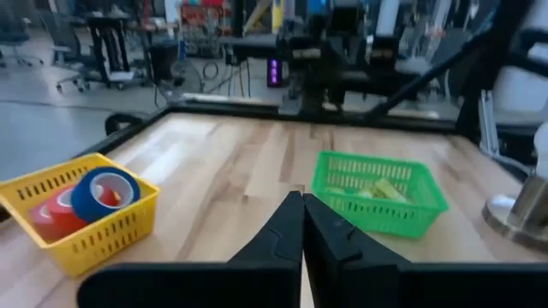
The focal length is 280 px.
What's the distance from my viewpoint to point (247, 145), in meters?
Approximately 0.688 meters.
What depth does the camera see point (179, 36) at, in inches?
The camera is 131.4 inches from point (179, 36).
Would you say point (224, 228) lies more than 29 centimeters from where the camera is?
yes
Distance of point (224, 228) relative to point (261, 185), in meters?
approx 0.140 meters
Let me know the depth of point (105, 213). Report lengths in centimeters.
Around 32.7 centimeters.
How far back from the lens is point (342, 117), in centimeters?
The camera is 82.5 centimeters from point (342, 117).
